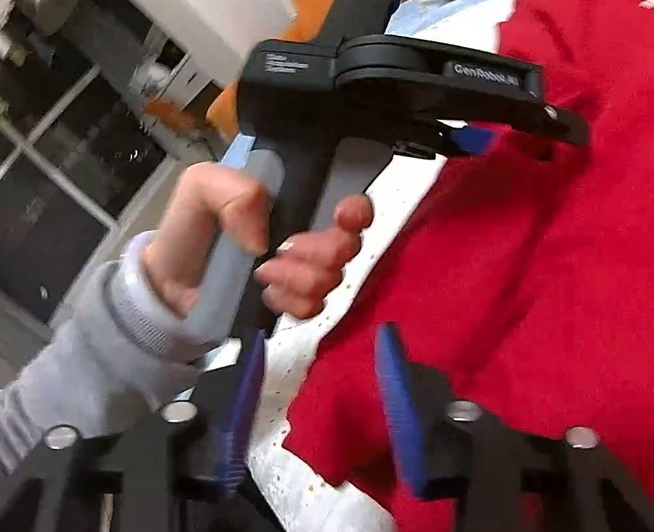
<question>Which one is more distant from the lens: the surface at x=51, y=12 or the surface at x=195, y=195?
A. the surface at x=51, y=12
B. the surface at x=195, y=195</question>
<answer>A</answer>
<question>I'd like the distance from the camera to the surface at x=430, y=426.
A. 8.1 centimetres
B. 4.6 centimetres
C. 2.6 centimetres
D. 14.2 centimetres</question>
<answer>A</answer>
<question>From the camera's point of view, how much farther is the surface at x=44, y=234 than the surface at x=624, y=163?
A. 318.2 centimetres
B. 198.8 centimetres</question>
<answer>B</answer>
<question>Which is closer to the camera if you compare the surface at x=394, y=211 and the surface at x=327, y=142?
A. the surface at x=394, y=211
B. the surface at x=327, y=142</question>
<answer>B</answer>
